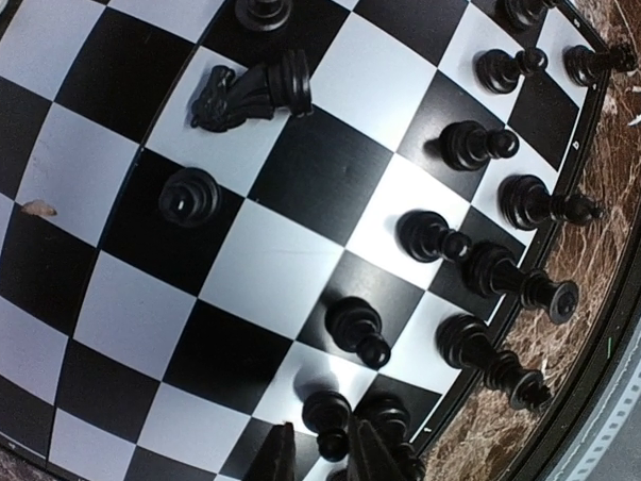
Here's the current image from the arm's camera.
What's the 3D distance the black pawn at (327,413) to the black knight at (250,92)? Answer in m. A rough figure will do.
0.09
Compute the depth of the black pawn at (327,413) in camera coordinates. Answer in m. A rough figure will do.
0.10
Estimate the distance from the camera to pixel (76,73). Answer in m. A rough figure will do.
0.08
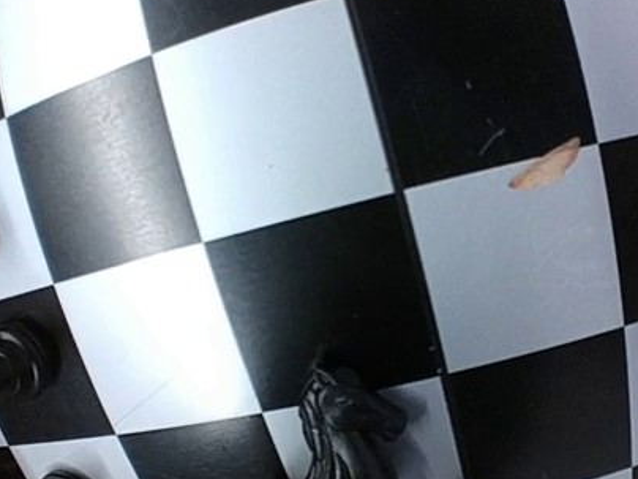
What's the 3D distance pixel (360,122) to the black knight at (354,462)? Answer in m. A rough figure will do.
0.05
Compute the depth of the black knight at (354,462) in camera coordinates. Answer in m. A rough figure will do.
0.08
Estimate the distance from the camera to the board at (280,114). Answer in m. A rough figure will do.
0.08
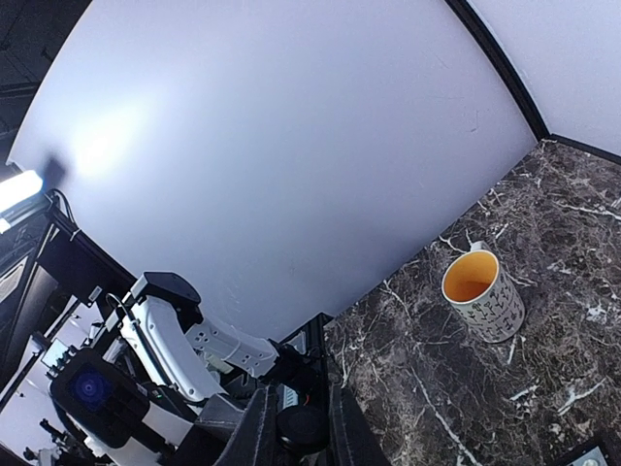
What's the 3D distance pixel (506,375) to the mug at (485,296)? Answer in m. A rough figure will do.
0.13
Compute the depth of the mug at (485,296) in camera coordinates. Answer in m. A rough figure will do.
0.36
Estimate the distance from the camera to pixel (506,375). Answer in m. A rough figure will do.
0.37
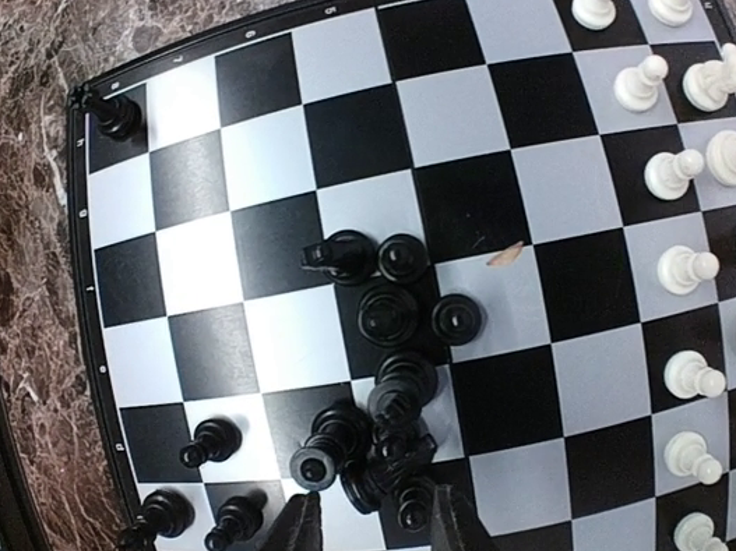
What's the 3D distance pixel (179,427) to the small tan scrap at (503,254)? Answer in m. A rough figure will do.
0.13
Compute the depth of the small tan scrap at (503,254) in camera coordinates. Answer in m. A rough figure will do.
0.14
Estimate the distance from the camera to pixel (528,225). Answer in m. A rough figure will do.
0.14
